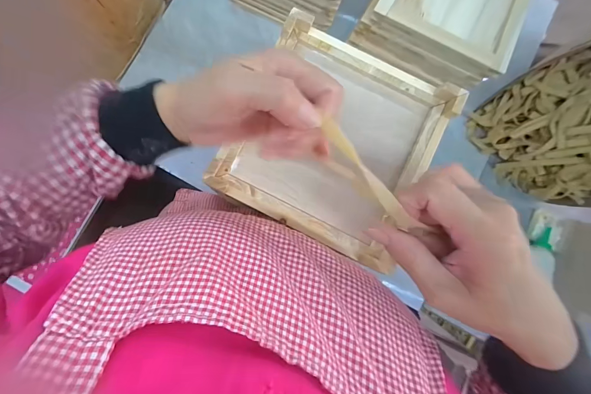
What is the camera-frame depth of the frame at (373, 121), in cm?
32.7
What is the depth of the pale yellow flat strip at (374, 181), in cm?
20.2
